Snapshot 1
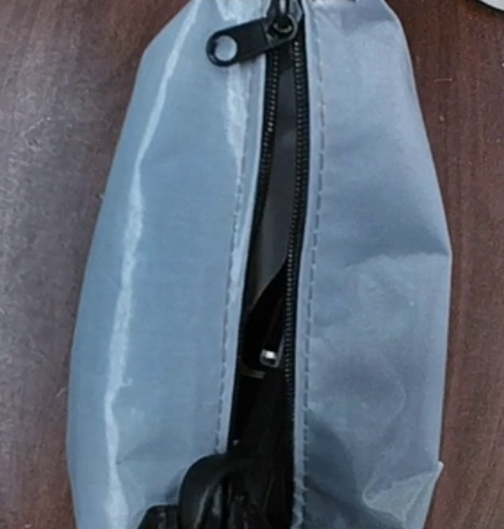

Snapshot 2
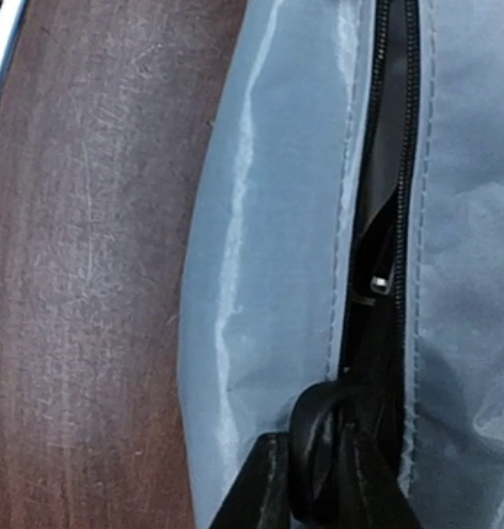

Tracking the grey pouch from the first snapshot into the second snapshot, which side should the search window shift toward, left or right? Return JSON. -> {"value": "right"}
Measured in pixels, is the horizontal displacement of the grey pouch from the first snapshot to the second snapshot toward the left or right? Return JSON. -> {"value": "right"}
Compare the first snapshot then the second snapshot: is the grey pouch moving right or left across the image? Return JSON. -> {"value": "right"}
